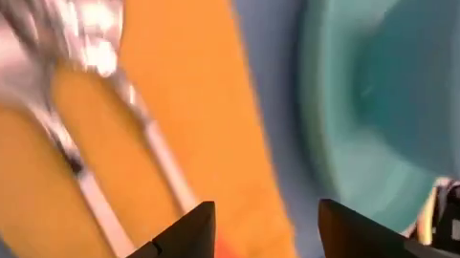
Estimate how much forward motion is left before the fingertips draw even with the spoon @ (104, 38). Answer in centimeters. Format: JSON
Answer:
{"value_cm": 3}
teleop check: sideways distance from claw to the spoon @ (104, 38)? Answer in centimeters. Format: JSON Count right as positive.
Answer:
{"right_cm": -6}
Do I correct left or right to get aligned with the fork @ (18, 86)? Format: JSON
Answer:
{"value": "left"}
